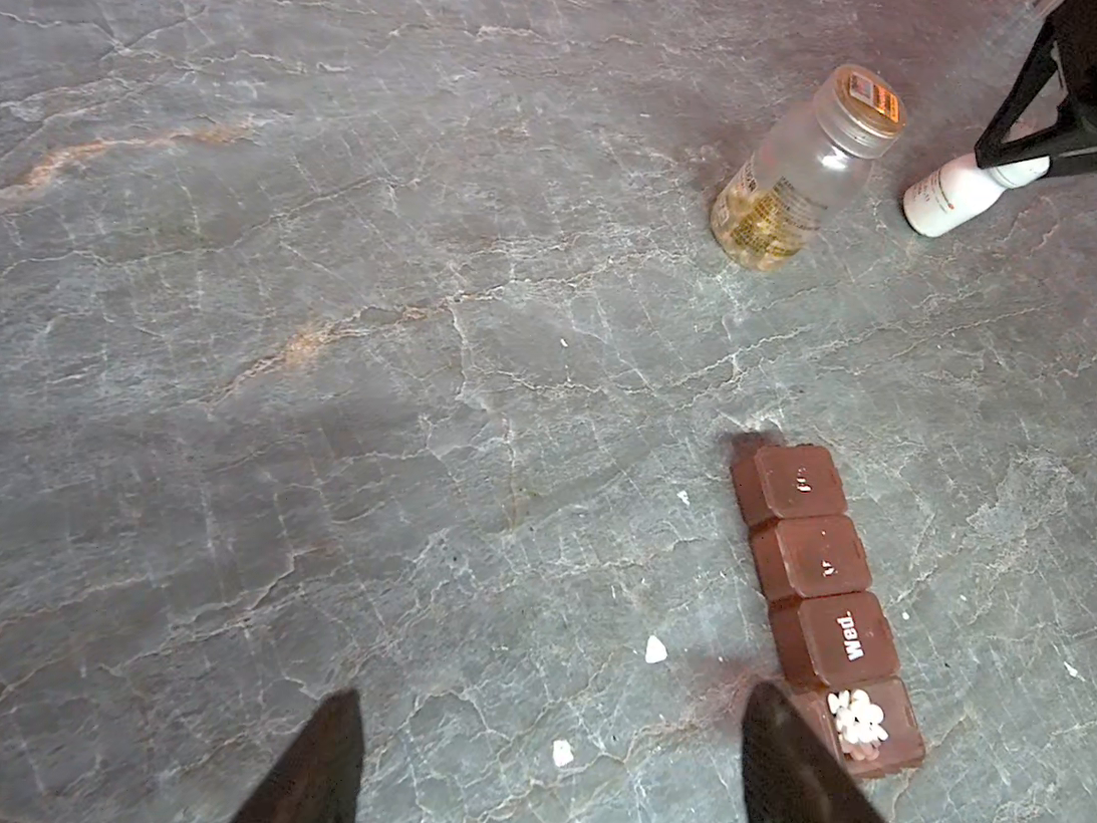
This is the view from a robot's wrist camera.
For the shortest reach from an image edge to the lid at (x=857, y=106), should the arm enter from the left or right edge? Right.
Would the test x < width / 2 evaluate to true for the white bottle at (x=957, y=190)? No.
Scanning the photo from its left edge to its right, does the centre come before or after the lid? Before.
